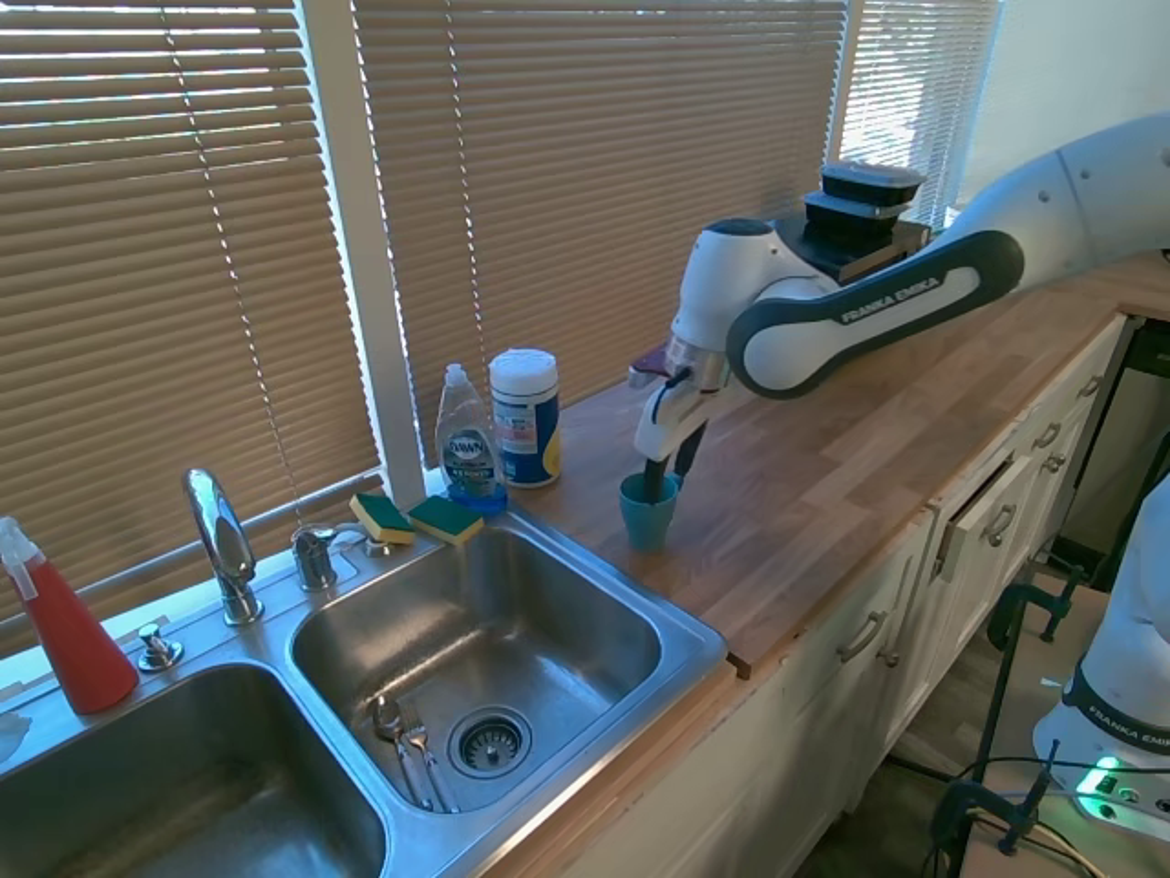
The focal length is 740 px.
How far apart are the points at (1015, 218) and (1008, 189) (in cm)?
3.2
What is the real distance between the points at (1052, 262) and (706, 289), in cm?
30.8
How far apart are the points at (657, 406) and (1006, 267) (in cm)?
34.7
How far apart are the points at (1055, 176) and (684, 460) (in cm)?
51.4
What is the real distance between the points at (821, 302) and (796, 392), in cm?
8.8
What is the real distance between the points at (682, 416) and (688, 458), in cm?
14.2
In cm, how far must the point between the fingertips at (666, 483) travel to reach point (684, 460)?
4.4
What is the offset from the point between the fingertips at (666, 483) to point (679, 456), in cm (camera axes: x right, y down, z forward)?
1.9, -3.5, 2.0
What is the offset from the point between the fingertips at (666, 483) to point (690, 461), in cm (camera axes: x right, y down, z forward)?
3.3, -2.8, 1.4
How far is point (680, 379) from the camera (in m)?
0.82
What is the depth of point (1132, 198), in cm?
58.0
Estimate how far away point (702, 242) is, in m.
0.77
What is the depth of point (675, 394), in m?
0.82
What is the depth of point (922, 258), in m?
0.64
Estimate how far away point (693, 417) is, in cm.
87.9
